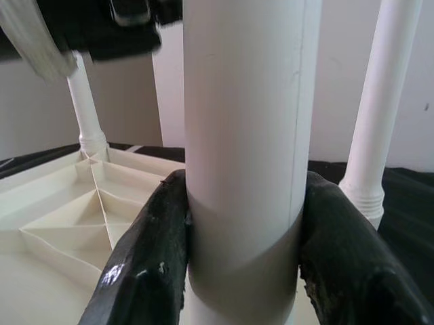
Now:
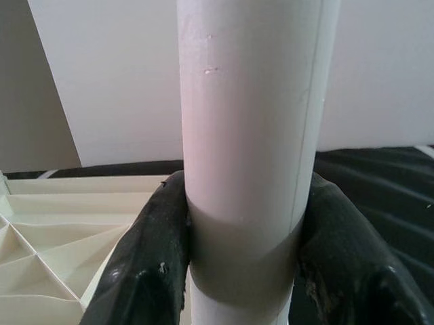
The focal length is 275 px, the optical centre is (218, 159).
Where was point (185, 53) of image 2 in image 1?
moved
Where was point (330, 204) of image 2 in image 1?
on the gripper
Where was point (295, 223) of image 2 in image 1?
on the gripper
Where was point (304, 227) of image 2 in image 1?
on the gripper
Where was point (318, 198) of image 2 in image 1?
on the gripper
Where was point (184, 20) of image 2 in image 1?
moved
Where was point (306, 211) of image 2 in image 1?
on the gripper
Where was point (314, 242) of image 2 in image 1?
on the gripper
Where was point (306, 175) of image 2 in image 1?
on the gripper
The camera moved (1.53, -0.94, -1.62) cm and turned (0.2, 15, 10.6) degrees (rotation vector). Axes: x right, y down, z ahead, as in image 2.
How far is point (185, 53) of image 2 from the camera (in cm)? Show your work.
Match in image 1: it moved, so can't triangulate
Depth by eye ~ 6.3 cm
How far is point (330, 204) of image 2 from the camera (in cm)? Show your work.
Match in image 1: it moves with the camera, so can't triangulate
Depth by eye ~ 6.7 cm
